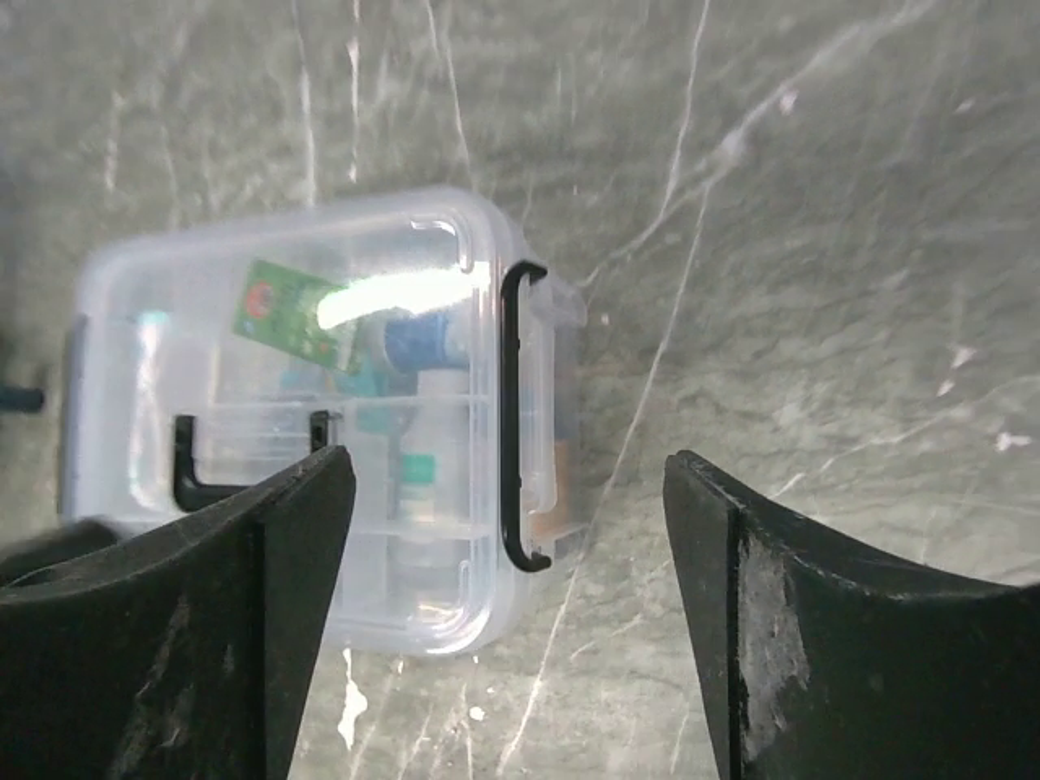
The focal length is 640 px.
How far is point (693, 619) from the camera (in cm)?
12.3
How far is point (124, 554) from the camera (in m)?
0.086
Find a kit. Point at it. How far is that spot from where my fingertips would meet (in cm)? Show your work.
Where the fingertips would meet: pixel (518, 457), depth ≈ 14.9 cm
Kit: pixel (309, 407), depth ≈ 24.5 cm
Forward = object depth - fingertip depth = 24.5 - 14.9 = 9.6 cm
Right of the fingertips ≈ -8.2 cm
Down from the fingertips ≈ -0.9 cm
Straight-line distance = sqrt(forward^2 + right^2 + down^2) = sqrt(9.6^2 + (-8.2)^2 + (-0.9)^2) = 12.7 cm
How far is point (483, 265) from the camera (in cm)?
22.6
